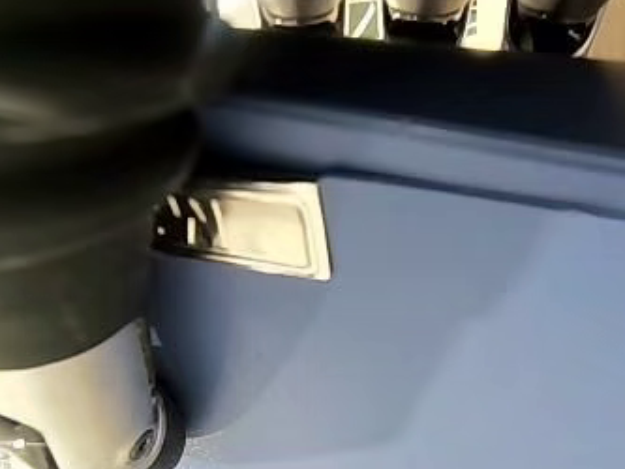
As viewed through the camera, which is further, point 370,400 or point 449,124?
point 370,400

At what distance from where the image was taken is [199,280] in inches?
3.80

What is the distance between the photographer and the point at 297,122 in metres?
0.082

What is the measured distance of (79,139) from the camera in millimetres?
61

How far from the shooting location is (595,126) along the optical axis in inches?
3.15

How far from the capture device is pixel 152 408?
0.100 metres

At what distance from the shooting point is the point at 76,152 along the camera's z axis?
6.1 cm

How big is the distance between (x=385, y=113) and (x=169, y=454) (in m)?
0.074

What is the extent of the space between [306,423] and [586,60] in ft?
0.238

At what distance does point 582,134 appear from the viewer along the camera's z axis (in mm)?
79

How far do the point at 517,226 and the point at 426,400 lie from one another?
0.110 feet

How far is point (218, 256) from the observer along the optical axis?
0.306 ft

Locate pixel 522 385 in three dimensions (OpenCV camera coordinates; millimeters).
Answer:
(33, 24, 92)

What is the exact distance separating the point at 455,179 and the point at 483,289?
0.018 metres

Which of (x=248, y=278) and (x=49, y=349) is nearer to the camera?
(x=49, y=349)

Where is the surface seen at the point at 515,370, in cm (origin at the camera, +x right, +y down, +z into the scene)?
(3.2, 2.1, 9.1)

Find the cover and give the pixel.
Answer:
[513,468]
